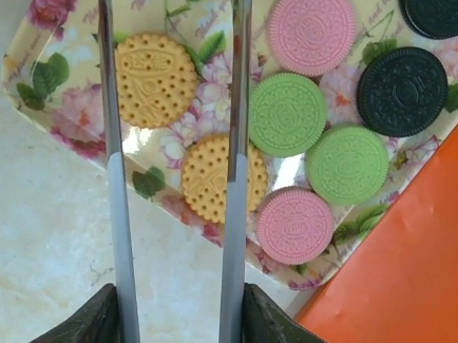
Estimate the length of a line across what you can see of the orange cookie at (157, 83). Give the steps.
Real size: about 4.6 cm
Edges: (157, 34), (157, 127)
Size in the image = 127 - 34 = 93 px
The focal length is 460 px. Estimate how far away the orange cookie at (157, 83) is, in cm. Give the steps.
Distance from the camera = focal length * real size / size in the image = 460 * 4.6 / 93 = 22.8 cm
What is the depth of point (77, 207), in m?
0.268
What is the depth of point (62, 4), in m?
0.235
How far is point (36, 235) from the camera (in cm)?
27.3
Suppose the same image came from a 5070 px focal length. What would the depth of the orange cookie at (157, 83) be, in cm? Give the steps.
Distance from the camera = focal length * real size / size in the image = 5070 * 4.6 / 93 = 250.8 cm
